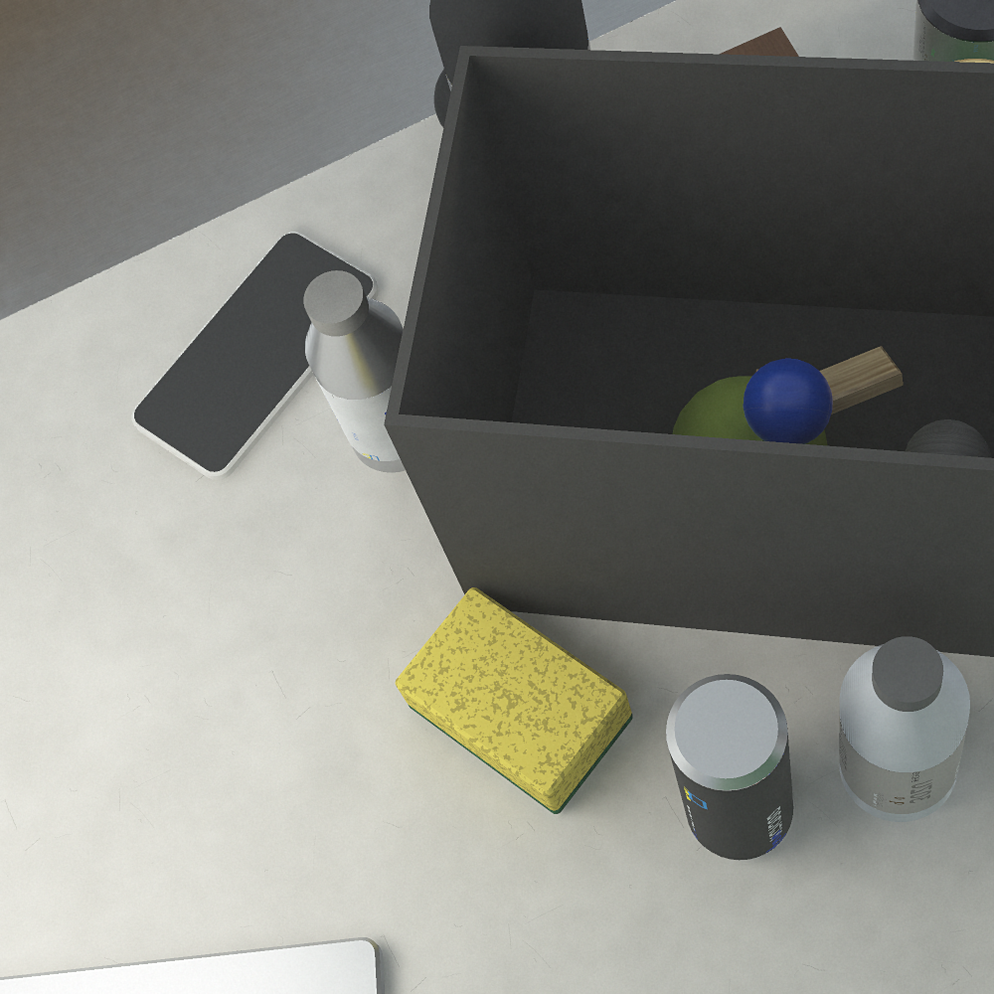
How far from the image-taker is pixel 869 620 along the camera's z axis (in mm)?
954

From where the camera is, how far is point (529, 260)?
1.07 meters

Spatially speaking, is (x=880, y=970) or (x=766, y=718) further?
(x=880, y=970)

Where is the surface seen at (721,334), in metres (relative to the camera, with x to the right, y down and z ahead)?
(0.124, -0.090, 1.069)

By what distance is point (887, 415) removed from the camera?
1033 mm

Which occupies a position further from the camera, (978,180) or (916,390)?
(916,390)

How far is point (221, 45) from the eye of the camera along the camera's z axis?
2.19 metres

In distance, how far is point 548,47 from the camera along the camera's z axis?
0.94m

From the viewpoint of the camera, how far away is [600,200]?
3.290 feet

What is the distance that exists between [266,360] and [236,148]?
1.08 metres

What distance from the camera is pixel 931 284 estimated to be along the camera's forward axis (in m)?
1.03

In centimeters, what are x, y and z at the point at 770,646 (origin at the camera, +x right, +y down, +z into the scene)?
(14.1, 7.7, 99.3)

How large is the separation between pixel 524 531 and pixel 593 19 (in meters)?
1.33

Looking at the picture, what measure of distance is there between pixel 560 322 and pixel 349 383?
0.537 feet

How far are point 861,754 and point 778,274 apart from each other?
0.958ft

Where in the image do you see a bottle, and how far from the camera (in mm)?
(355,362), 967 mm

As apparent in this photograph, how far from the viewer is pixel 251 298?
44.18 inches

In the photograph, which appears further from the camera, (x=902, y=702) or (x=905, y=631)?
(x=905, y=631)
